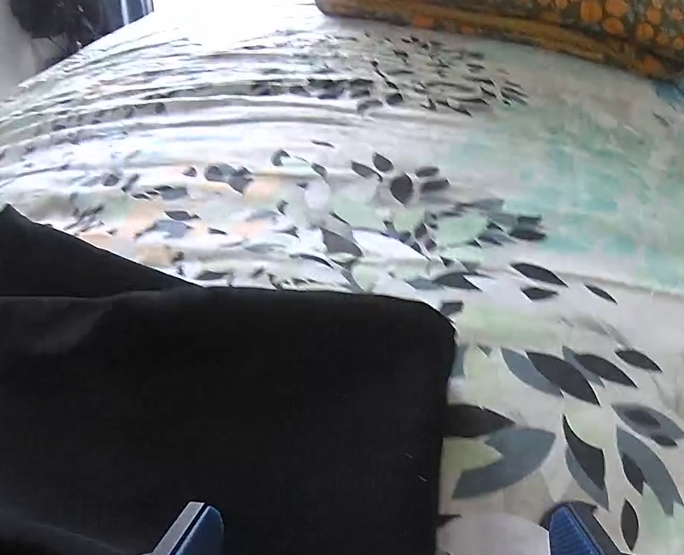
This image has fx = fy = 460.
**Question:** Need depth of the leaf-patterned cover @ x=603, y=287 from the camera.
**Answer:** Around 28.3 centimetres.

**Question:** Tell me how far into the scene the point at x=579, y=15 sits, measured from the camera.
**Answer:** Around 79.3 centimetres.

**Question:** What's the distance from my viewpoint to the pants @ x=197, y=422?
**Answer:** Around 17.8 centimetres.

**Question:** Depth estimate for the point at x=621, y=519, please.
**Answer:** Around 15.8 centimetres.

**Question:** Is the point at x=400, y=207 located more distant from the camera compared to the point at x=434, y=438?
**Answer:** Yes.

